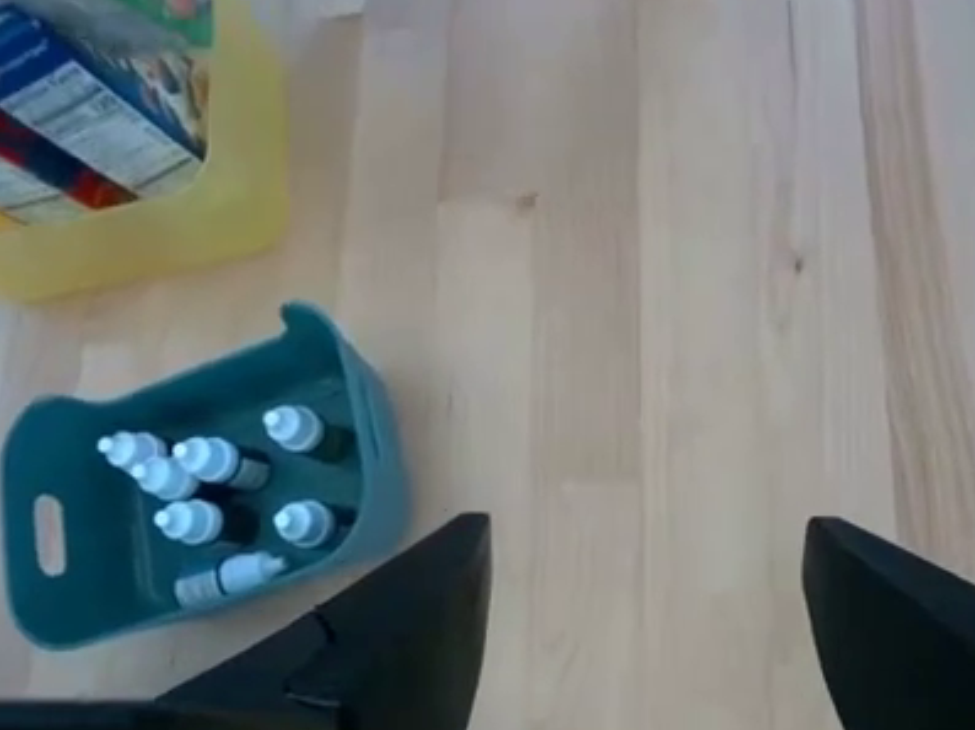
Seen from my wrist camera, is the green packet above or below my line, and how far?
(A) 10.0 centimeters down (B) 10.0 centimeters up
(B)
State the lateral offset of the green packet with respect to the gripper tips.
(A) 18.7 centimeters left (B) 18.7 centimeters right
(A)
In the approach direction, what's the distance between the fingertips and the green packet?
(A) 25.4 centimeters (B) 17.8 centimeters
(A)
